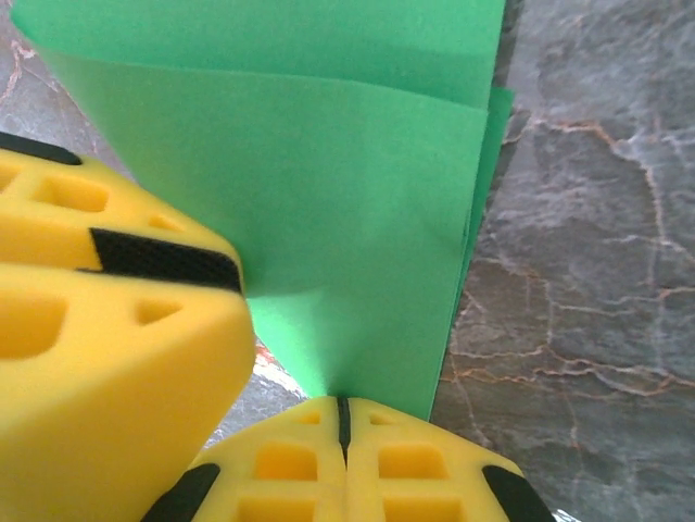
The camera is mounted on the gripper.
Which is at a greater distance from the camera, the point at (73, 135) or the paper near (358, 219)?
The point at (73, 135)
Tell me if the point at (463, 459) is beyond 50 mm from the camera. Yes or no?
Yes
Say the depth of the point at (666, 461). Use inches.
About 2.4 in
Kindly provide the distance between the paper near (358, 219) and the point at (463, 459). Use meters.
About 0.041 m
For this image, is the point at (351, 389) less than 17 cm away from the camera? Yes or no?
Yes
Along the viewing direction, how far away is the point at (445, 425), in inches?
About 3.2 in
